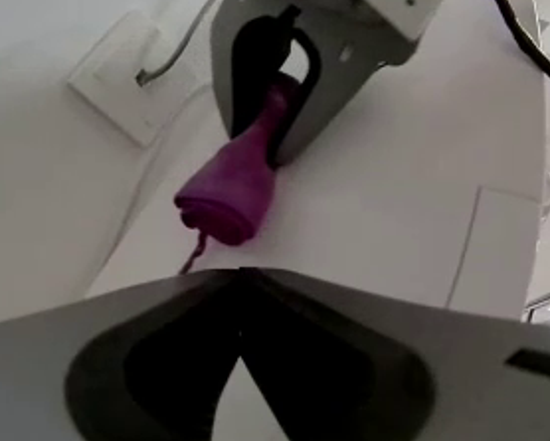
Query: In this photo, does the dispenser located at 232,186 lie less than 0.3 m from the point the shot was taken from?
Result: yes
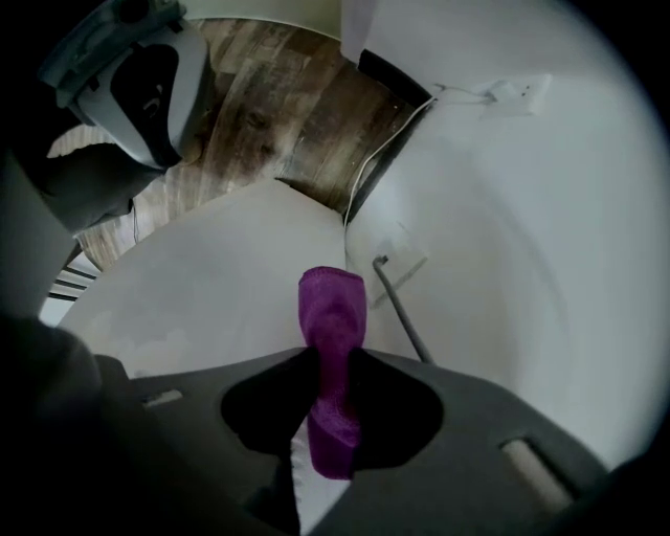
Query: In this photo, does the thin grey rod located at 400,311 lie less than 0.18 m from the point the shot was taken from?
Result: yes
